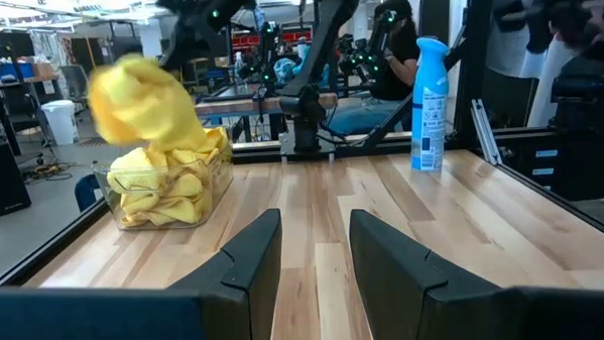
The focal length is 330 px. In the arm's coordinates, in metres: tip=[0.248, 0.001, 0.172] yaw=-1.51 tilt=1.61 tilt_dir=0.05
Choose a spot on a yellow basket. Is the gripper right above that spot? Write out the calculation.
Yellow basket: at (167, 191)
Going straight down, the gripper lands: below the image
Offset right in the image ~ -0.206 m
Offset up in the image ~ 0.361 m
Image right, in the arm's axes = (cos(yaw), sin(yaw)) = (cos(-1.51), sin(-1.51)) = (0.061, -0.998)
Image up, in the arm's axes = (-sin(yaw), cos(yaw)) = (0.998, 0.061)
Move = offset right * image right + offset up * image up = -0.206 * (0.061, -0.998) + 0.361 * (0.998, 0.061) = (0.348, 0.228) m
New position = tip + move = (0.248, 0.001) + (0.348, 0.228) = (0.596, 0.229) m
Distance to move = sqrt(0.348**2 + 0.228**2) = 0.416 m
Lined up (within 0.02 m)? 0.416 >= 0.02, so no
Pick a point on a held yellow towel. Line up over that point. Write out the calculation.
Held yellow towel: at (147, 98)
Going straight down, the gripper lands: below the image
Offset right in the image ~ -0.218 m
Offset up in the image ~ 0.389 m
Image right, in the arm's axes = (cos(yaw), sin(yaw)) = (cos(-1.51), sin(-1.51)) = (0.061, -0.998)
Image up, in the arm's axes = (-sin(yaw), cos(yaw)) = (0.998, 0.061)
Move = offset right * image right + offset up * image up = -0.218 * (0.061, -0.998) + 0.389 * (0.998, 0.061) = (0.375, 0.241) m
New position = tip + move = (0.248, 0.001) + (0.375, 0.241) = (0.623, 0.242) m
Distance to move = sqrt(0.375**2 + 0.241**2) = 0.446 m
Lined up to begin with (within 0.02 m)? 0.446 >= 0.02, so no
